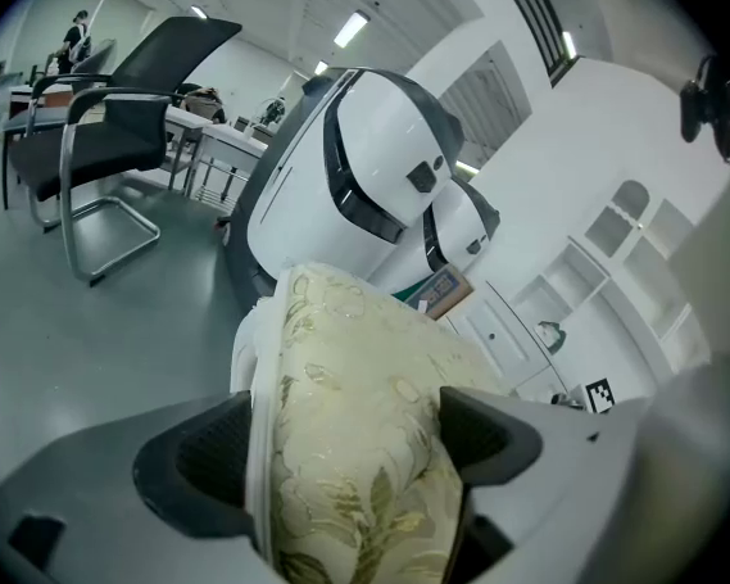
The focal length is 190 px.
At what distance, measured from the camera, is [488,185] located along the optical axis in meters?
1.439

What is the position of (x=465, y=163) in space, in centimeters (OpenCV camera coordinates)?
(202.5, -254.5, 327.1)

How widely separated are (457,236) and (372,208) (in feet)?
1.989

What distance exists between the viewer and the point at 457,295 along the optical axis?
0.793 metres

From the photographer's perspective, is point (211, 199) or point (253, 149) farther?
point (211, 199)

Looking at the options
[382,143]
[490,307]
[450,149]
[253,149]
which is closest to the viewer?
[382,143]

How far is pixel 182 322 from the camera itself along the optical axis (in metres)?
0.519

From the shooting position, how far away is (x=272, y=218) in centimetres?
62.2

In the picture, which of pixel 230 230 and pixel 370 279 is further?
pixel 370 279

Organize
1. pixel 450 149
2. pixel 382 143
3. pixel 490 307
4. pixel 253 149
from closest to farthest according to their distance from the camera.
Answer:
pixel 382 143, pixel 450 149, pixel 490 307, pixel 253 149

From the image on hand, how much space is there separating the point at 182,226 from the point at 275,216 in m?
0.727

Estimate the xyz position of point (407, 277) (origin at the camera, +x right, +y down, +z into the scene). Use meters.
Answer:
(0.235, -0.078, 1.065)

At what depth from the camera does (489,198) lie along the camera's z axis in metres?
1.406

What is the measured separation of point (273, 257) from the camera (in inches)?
25.45

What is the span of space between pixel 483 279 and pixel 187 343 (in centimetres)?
168.4

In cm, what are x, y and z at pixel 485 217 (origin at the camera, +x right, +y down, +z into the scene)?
(68.0, -41.6, 97.0)

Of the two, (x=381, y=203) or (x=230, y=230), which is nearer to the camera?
(x=381, y=203)

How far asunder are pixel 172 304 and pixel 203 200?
1075mm

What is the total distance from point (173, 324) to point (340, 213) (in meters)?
0.694

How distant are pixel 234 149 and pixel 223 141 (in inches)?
3.36

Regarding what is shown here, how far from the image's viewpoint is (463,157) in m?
3.265

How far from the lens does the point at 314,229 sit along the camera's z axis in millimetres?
594

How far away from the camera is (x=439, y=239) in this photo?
1.005 m
